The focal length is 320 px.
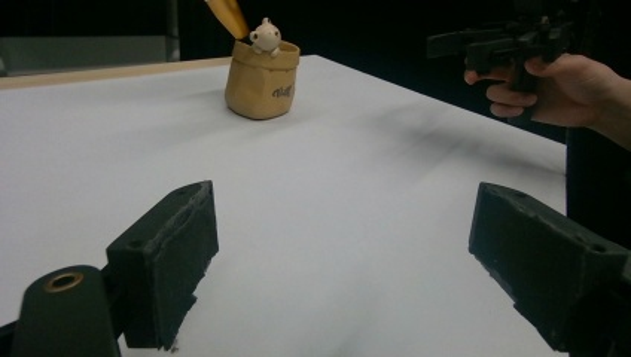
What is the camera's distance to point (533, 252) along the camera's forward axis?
0.077 metres

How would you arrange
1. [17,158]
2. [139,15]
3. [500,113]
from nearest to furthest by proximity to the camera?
1. [17,158]
2. [500,113]
3. [139,15]

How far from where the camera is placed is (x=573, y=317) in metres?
0.068

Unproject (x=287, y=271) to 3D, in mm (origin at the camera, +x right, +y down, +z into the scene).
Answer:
(-17, 58, 202)

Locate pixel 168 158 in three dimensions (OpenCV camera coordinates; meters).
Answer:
(-0.126, -0.017, 0.277)

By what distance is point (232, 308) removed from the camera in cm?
17.4

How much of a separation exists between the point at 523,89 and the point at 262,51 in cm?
29.3

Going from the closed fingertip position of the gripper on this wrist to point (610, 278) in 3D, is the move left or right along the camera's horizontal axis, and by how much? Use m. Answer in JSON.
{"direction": "right", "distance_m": 0.051}

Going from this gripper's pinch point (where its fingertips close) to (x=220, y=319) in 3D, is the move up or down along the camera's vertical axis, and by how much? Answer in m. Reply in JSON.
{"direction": "down", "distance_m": 0.066}

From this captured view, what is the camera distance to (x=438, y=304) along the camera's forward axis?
205 mm

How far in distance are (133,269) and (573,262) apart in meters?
0.090

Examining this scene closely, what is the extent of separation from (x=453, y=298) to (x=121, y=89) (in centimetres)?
39.4

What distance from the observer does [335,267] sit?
213mm

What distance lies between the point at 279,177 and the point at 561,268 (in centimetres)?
23.4

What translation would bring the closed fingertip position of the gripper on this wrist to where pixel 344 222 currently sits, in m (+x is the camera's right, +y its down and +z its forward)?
(0.013, 0.027, 0.140)

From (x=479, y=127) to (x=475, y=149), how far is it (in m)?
0.099

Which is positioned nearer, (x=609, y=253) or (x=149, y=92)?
(x=609, y=253)

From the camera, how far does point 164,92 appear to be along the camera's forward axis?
0.387 metres

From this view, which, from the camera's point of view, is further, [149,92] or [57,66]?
[57,66]

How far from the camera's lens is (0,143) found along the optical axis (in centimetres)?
25.0

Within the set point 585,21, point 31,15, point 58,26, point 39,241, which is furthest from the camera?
point 58,26

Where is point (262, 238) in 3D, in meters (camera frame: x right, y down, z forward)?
(-0.036, 0.041, 0.221)

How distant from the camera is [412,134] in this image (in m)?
0.430

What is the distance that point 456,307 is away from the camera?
205 millimetres

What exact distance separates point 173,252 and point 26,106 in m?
0.344

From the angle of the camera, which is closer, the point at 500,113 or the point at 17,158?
the point at 17,158

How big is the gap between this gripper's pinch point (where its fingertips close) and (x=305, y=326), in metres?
0.095
